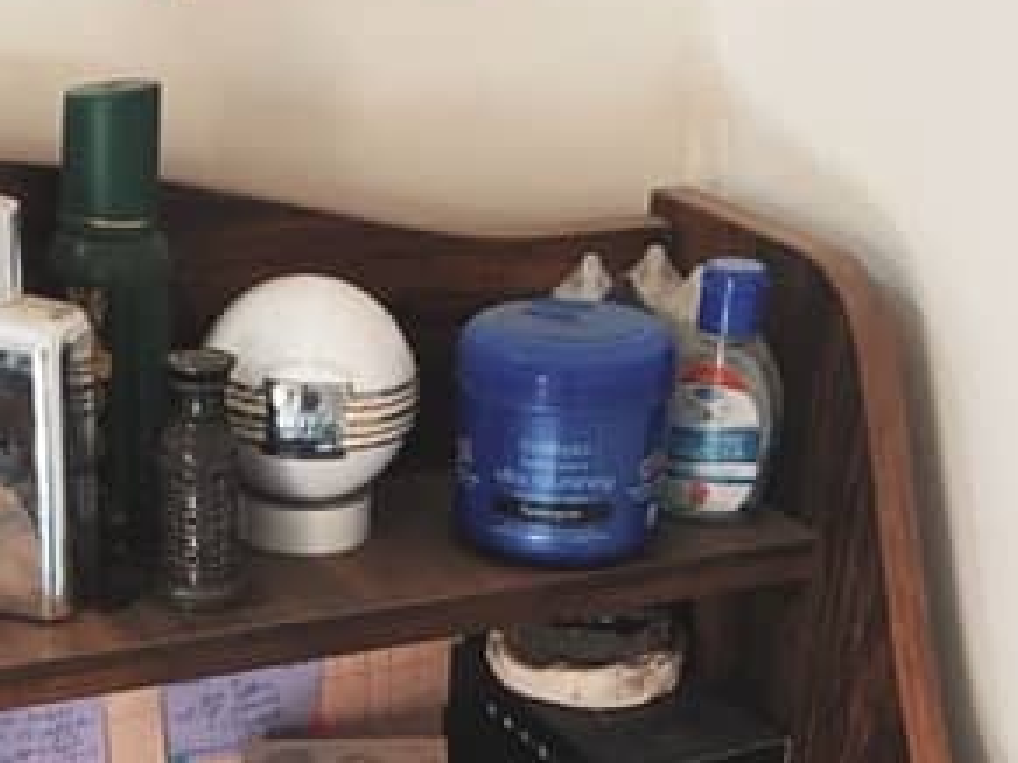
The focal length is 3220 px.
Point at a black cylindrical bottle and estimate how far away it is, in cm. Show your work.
Location: (117, 306)
Opposite edges: (106, 82), (131, 596)
Span in pixels = sqrt((131 - 106)^2 + (596 - 82)^2) = 515 px
True span ≈ 17.1 cm
Depth = focal length * true span / span in pixels = 3220 * 17.1 / 515 = 106.9 cm
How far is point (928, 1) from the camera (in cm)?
111.4
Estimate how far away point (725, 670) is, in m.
1.248
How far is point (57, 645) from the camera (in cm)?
104.7
